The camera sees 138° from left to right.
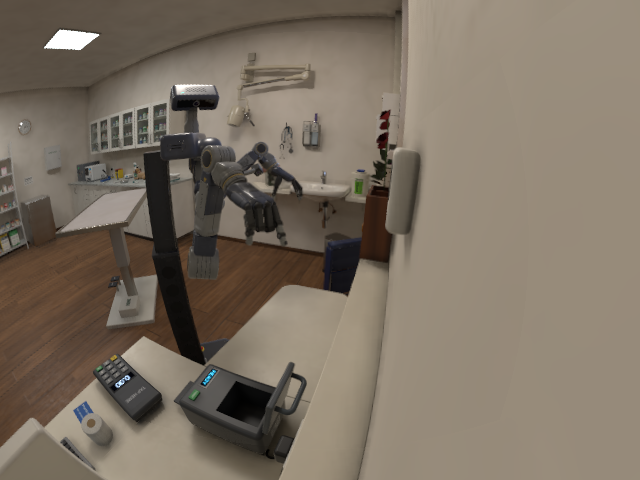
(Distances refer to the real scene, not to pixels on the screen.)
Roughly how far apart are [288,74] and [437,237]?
10.630 feet

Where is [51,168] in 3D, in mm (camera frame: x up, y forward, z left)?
(1408, 3171, 5288)

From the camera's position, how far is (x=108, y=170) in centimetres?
405.0

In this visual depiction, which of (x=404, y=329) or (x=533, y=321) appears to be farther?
(x=404, y=329)

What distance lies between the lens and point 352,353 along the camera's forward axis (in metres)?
0.375

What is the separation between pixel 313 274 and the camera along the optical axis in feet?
9.715

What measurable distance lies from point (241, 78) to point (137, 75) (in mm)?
2391

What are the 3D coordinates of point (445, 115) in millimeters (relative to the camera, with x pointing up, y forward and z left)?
(72, 131, -73)

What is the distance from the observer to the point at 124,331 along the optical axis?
1.754m

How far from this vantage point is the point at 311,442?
235 mm

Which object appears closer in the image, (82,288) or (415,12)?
(415,12)

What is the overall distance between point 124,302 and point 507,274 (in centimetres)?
265.6

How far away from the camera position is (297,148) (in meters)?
2.994

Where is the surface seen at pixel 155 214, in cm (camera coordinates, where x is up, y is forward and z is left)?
(9.7, 87.5, 62.6)

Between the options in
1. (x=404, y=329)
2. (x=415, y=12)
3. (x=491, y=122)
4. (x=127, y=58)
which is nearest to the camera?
(x=491, y=122)

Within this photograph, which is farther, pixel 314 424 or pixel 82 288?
pixel 82 288

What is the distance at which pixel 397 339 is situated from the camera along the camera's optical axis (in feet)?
0.725

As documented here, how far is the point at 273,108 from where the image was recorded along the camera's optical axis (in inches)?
113.66

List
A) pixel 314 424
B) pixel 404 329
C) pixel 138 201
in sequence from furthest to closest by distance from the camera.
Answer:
pixel 138 201 > pixel 314 424 > pixel 404 329

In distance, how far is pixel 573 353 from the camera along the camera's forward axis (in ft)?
0.070

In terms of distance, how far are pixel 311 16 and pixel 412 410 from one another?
3.479 metres

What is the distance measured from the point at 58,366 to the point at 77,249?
2.733 meters

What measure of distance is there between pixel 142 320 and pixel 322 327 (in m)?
1.879
